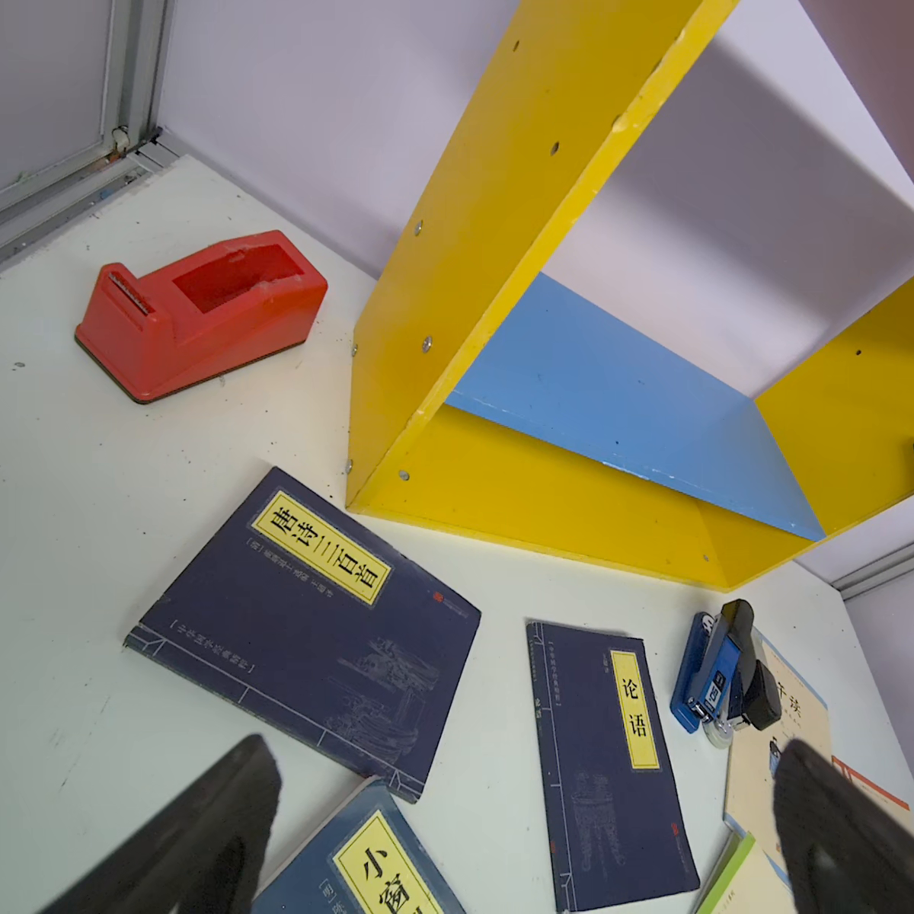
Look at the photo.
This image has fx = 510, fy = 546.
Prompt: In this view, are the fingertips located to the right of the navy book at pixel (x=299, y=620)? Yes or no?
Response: Yes.

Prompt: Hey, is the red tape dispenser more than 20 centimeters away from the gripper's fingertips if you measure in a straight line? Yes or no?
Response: Yes.

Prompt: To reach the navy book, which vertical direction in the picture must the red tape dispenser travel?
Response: Down.

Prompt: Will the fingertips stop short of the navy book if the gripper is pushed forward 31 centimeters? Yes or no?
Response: No.

